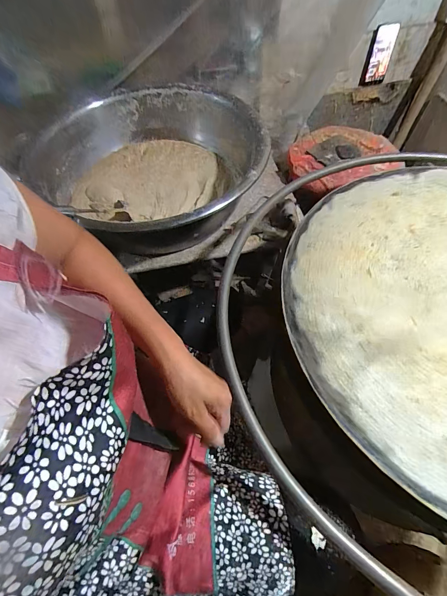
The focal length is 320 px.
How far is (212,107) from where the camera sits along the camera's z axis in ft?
3.101

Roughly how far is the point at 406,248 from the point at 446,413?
0.892ft

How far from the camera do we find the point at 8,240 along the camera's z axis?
0.716 ft

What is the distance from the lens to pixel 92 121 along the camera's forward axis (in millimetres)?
935

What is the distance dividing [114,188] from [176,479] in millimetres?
783

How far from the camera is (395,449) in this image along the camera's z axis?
14.93 inches

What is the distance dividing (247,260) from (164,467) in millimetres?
1074

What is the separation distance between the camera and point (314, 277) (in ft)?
1.696

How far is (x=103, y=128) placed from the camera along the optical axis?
95.6 cm

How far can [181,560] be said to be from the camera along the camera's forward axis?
1.274 feet

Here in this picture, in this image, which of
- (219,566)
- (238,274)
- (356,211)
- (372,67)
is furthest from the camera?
(238,274)

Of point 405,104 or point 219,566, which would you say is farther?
point 405,104

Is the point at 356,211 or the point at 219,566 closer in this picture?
the point at 219,566

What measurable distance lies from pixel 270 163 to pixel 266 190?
0.121 m

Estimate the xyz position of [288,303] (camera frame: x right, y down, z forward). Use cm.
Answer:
(10.2, 0.9, 49.6)

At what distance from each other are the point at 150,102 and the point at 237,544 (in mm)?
1129

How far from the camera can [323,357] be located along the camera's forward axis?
1.450 feet

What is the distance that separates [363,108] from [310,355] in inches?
43.22

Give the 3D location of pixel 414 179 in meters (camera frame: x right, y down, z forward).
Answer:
(0.387, -0.240, 0.642)

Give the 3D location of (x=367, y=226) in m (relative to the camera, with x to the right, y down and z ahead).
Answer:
(0.258, -0.128, 0.568)

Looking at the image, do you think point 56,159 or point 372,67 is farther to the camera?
point 372,67

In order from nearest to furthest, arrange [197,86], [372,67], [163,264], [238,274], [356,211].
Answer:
[356,211] → [163,264] → [197,86] → [372,67] → [238,274]

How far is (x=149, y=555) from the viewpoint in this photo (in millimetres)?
380
